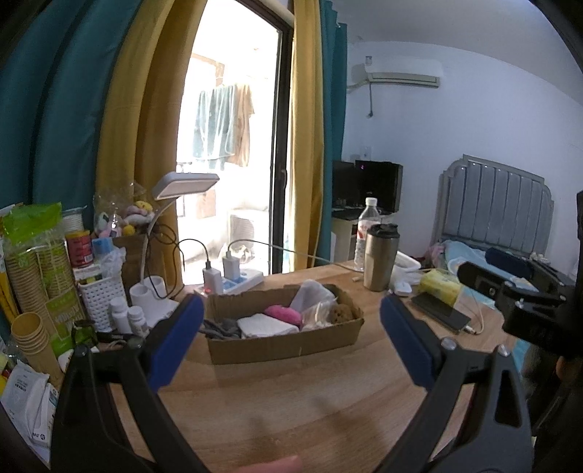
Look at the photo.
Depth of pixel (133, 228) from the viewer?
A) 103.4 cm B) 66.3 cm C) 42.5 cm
C
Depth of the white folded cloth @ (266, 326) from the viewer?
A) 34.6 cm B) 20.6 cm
A
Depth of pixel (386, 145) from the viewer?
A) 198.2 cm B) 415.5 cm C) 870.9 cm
A
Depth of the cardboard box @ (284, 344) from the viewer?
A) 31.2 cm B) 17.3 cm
A
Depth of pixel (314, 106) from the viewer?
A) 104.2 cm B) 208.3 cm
A
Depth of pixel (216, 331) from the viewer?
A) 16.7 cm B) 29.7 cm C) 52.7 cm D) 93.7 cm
B
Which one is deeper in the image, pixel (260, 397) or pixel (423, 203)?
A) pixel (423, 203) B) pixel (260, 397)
A
